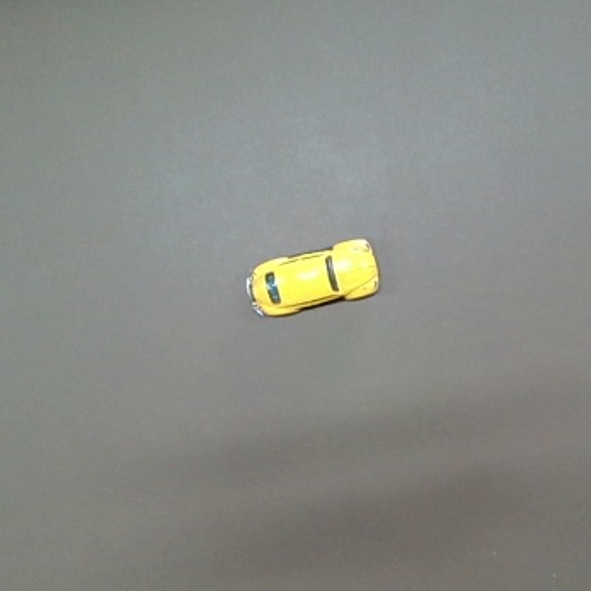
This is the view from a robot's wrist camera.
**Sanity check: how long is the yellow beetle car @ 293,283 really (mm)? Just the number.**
109

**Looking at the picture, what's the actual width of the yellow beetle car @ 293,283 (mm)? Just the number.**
44

